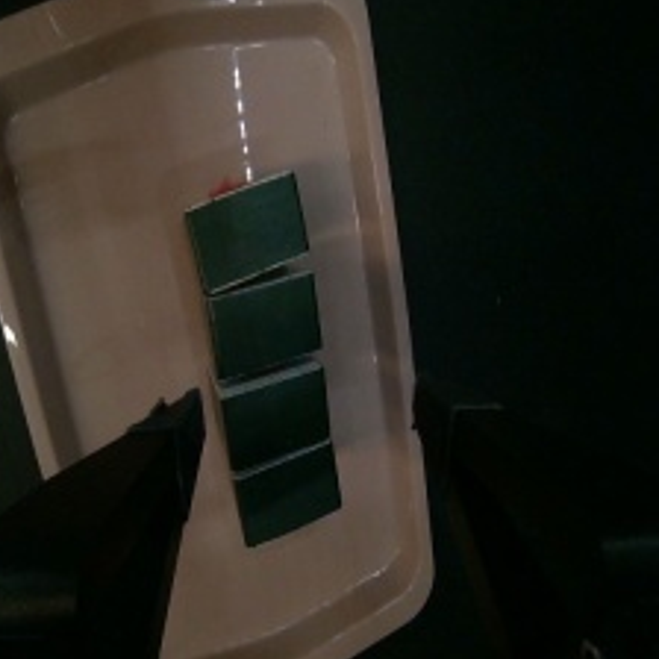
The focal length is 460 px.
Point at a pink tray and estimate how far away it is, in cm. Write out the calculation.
Pixel: (86, 154)
Edge pixels: (21, 388), (402, 286)
Apparent size = √((402 − 21)² + (388 − 286)²) = 394 px
Physical size ≈ 15.5 cm
Depth = focal length × physical size ÷ apparent size = 460 × 15.5 ÷ 394 = 18.1 cm
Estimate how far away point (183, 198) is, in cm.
17.9
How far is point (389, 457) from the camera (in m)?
0.214
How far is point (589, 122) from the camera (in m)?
0.212
